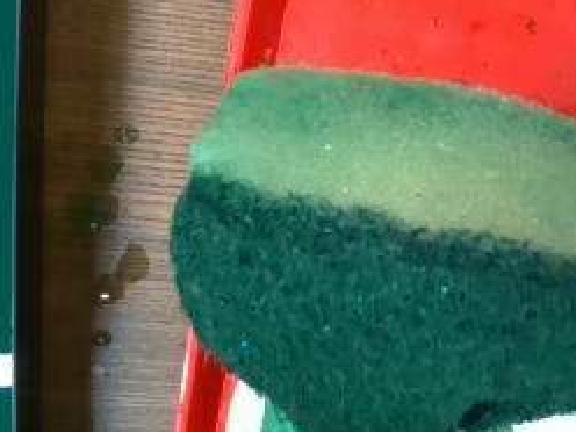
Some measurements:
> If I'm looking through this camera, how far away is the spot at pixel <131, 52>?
About 0.242 m.
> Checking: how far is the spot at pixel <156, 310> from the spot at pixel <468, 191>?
About 0.218 m.
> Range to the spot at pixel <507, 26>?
About 0.230 m.
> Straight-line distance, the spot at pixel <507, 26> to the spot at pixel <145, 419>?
About 0.190 m.
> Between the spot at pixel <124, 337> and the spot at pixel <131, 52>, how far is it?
About 0.101 m.
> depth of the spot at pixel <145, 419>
About 0.288 m.
